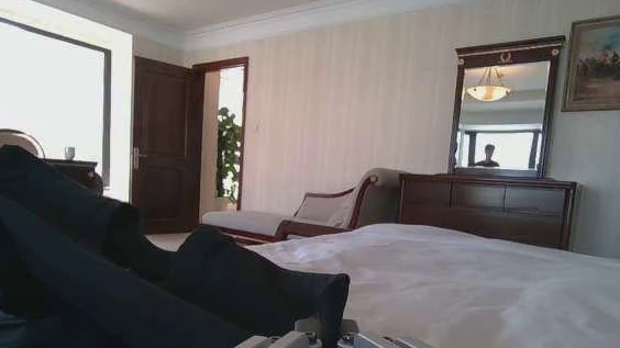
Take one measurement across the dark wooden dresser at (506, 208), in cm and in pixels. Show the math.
True size ~ 111.1 cm
Endpoints: (401, 195), (571, 216)
Size in the image = sqrt((571 - 401)**2 + (216 - 195)**2) = 171 px
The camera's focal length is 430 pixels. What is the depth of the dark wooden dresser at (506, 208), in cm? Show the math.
Distance = focal length * true size / size in the image = 430 * 111.1 / 171 = 279.4 cm
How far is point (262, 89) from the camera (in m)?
4.66
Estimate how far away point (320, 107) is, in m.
4.23
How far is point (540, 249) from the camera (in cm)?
128.7
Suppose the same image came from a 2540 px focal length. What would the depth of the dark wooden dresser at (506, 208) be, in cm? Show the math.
Distance = focal length * true size / size in the image = 2540 * 111.1 / 171 = 1650.3 cm
